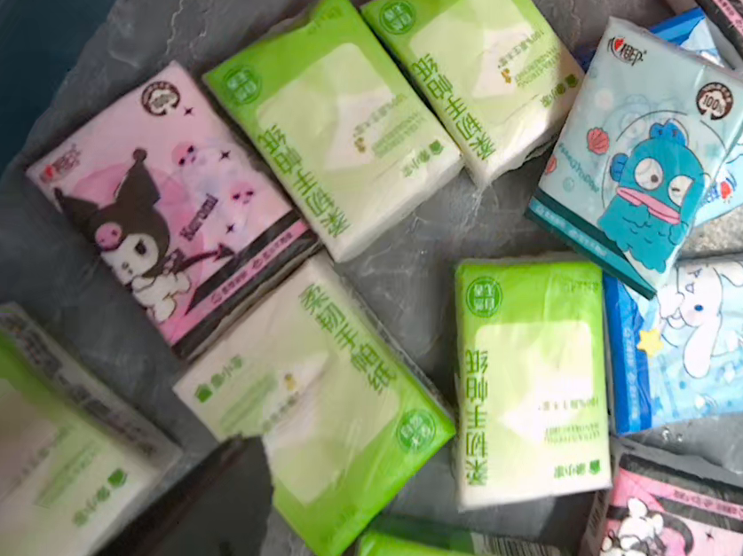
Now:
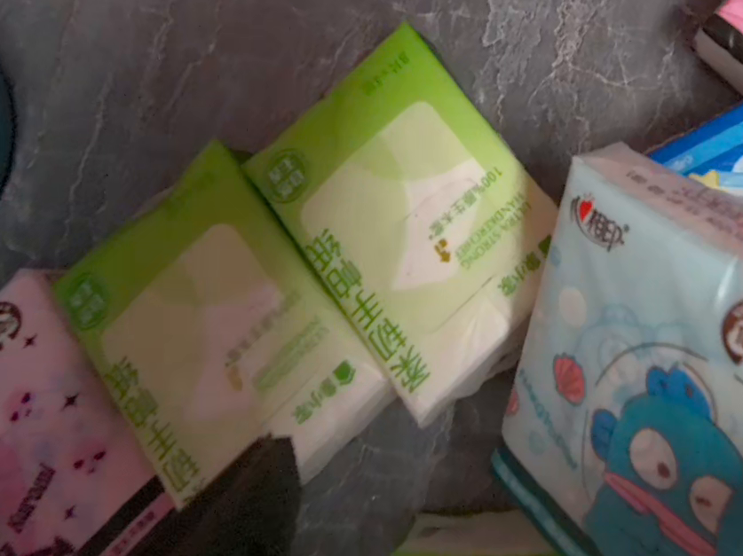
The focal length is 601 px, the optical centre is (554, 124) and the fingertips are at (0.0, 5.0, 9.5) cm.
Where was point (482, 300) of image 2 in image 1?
[530, 108]
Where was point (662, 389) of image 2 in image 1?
[659, 134]
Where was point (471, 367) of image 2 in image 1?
[519, 149]
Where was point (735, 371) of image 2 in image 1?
[701, 118]
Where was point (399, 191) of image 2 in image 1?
[479, 35]
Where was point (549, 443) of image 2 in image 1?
[578, 181]
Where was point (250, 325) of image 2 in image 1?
[371, 112]
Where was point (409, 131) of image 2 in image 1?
out of view
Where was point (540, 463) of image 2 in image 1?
[570, 195]
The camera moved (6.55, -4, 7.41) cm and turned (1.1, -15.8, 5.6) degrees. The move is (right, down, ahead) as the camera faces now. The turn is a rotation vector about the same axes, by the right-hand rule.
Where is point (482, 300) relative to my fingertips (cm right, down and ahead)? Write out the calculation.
In image 1: (530, 108)
Lens distortion: small
Corrected for the turn = (530, 108) rotated by (-1.1, 15.8, -5.6) degrees = (697, 114)
Parallax in x = 697 - 482 = 215 px
Pixels from centre = 697 - 554 = 143 px
Depth = (focal length · move right - pixels from centre · move ahead) / parallax = (601 · 6.55 - 143 · 7.41) / 215 = (3936.55 - 1059.63) / 215 = 2876.92 / 215 = 13.4 cm
Right of the camera ≈ -1.6 cm
Down from the camera ≈ 3.7 cm
Offset = (right, down, depth) - fingertips = (-1.6, 3.7, 13.4) - (0.0, 5.0, 9.5) = (-1.6, -1.3, 3.9) cm
Between the fingers? no
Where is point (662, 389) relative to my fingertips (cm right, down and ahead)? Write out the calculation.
In image 1: (659, 134)
Lens distortion: small
Corrected for the turn = (659, 134) rotated by (-1.1, 15.8, -5.6) degrees = (844, 127)
Parallax in y = 127 - 389 = -262 px
Pixels from centre = 127 - 124 = 3 px
Depth = (focal length · move down - pixels from centre · move ahead) / parallax = (601 · (-4) - 3 · 7.41) / (-262) = (-2404 - 22.23) / (-262) = -2426.23 / (-262) = 9.3 cm
Right of the camera ≈ 1.7 cm
Down from the camera ≈ 3.8 cm
Offset = (right, down, depth) - fingertips = (1.7, 3.8, 9.3) - (0.0, 5.0, 9.5) = (1.7, -1.2, -0.2) cm
Between the fingers? maybe
